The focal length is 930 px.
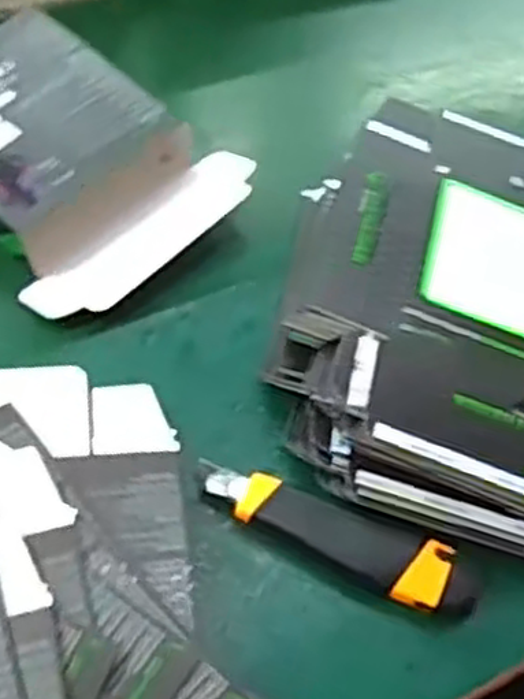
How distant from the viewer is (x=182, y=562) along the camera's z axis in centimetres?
49.7

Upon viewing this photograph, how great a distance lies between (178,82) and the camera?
0.979 metres

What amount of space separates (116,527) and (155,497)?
1.25 inches

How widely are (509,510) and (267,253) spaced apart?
0.254m

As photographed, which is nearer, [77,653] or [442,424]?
[77,653]

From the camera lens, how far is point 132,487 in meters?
0.521

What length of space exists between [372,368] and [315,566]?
0.395 feet

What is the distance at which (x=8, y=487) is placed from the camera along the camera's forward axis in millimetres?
491

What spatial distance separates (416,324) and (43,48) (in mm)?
366

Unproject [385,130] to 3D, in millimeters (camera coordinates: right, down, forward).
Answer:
(88, -158, 671)

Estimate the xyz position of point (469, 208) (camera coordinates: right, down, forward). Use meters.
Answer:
(0.143, -0.098, 0.649)

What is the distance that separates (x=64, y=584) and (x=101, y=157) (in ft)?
1.065

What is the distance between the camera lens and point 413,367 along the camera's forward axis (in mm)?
551

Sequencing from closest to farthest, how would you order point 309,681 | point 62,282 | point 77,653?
point 77,653 < point 309,681 < point 62,282

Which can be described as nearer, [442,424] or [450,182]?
[442,424]

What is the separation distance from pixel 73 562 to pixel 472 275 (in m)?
0.313

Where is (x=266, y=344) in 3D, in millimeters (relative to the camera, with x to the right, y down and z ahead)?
(2, -4, 641)

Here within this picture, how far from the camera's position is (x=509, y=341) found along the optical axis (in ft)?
1.919

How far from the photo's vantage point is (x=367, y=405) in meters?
0.533

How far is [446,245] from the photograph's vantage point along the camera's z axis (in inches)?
24.46

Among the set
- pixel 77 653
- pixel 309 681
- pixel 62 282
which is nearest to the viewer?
pixel 77 653

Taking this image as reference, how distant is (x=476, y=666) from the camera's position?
21.29 inches

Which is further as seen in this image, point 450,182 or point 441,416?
point 450,182
